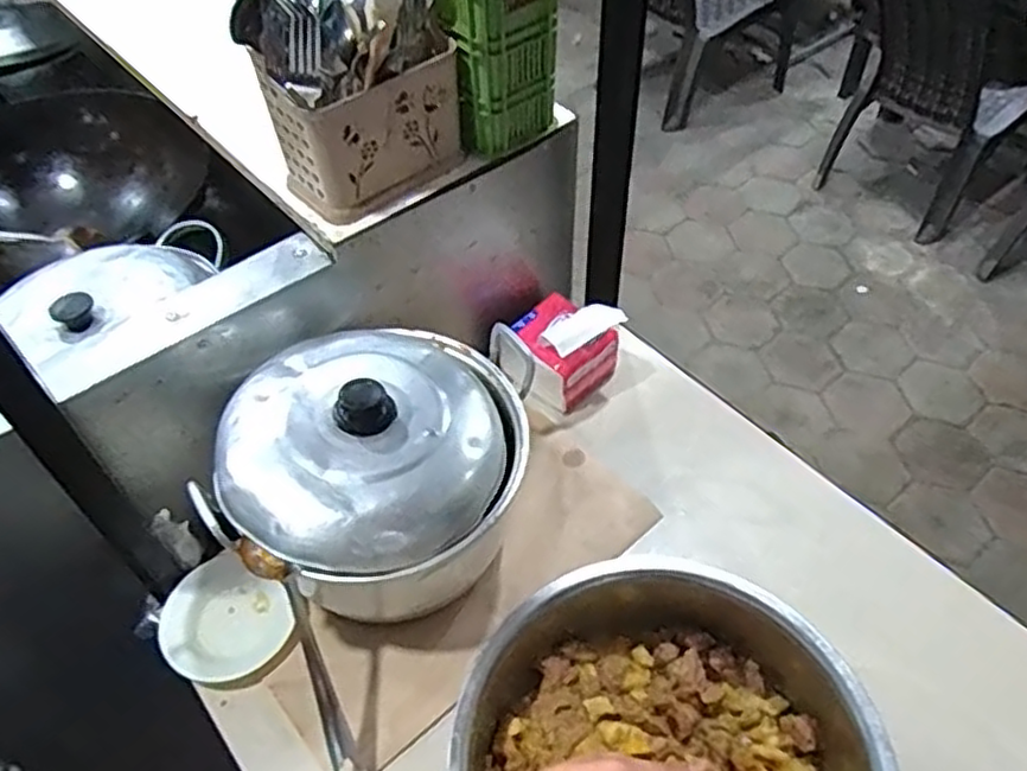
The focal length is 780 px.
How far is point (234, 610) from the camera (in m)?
0.69
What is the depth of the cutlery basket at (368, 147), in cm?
68.8
